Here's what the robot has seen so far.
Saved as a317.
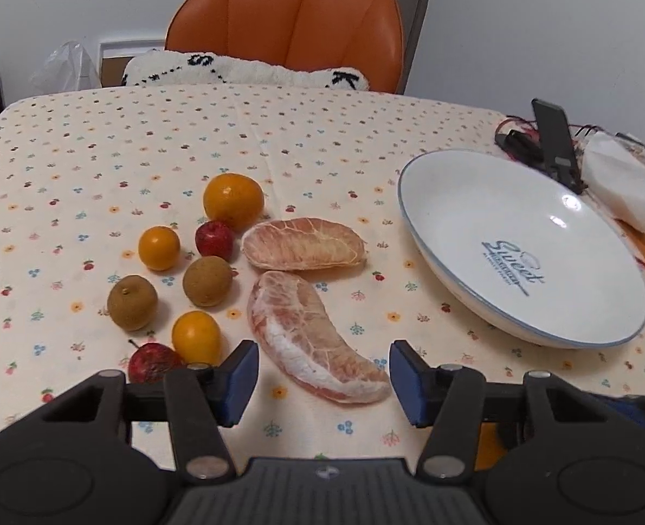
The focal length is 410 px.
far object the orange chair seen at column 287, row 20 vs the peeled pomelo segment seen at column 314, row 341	The orange chair.
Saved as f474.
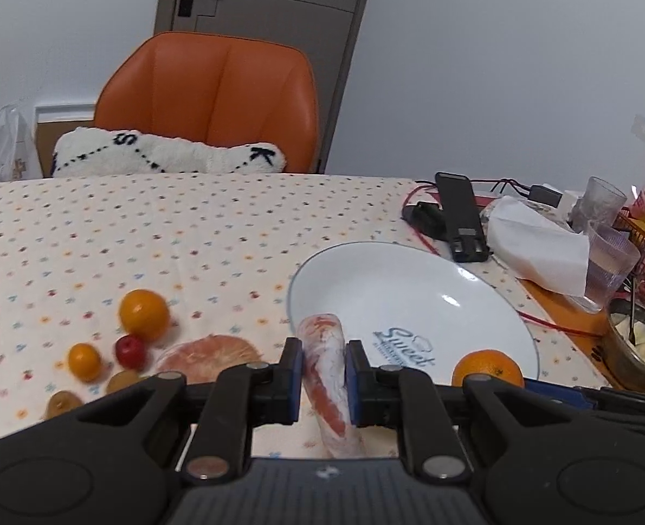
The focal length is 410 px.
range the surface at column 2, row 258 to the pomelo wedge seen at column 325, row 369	0.338 m.
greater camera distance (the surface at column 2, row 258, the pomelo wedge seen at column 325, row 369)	The surface at column 2, row 258.
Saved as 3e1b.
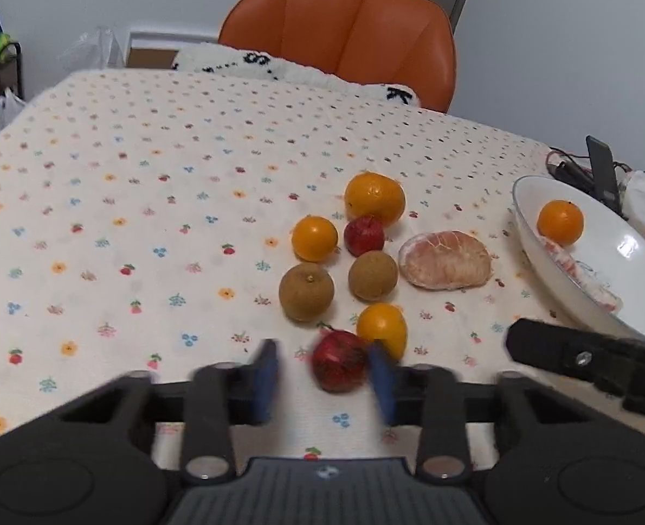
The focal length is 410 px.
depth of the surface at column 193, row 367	0.157 m.
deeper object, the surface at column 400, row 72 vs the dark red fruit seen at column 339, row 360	The surface at column 400, row 72.
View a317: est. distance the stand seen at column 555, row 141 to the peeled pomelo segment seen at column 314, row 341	0.396 m.
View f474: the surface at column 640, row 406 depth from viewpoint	0.163 m.
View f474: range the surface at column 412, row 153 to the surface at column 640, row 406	1.305 m.
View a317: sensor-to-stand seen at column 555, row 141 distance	0.402 m.
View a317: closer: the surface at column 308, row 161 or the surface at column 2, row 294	The surface at column 2, row 294.
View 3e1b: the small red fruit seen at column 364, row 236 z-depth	0.228 m.
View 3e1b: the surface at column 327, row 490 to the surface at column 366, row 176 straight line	0.214 m.
